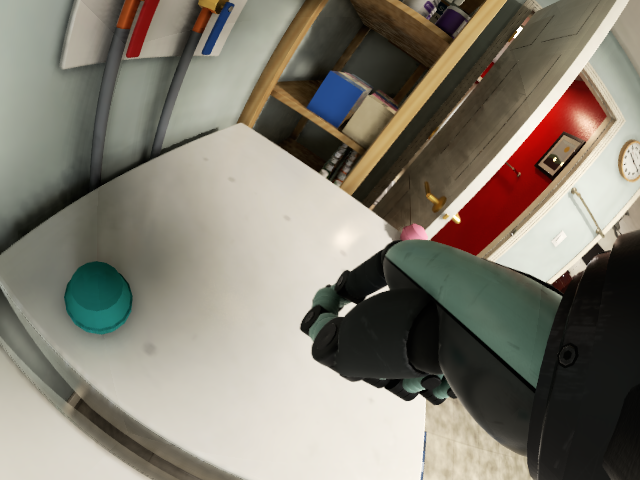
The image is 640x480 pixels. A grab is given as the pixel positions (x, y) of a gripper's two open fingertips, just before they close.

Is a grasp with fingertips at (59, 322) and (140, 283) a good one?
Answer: Yes

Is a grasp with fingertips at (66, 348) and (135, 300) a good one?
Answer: No

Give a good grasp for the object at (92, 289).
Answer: [[54, 307], [143, 297]]

